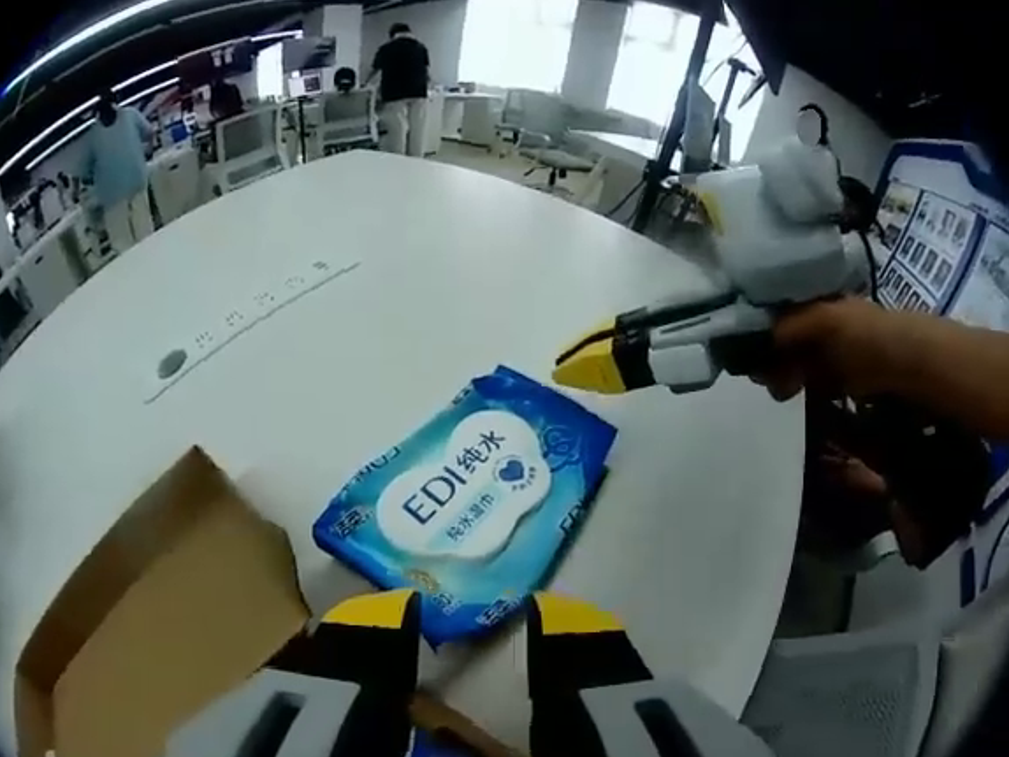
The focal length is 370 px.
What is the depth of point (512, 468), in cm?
21.3
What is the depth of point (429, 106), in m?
2.420
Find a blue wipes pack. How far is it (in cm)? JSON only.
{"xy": [463, 517], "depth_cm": 19.3}
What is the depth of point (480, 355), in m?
0.326
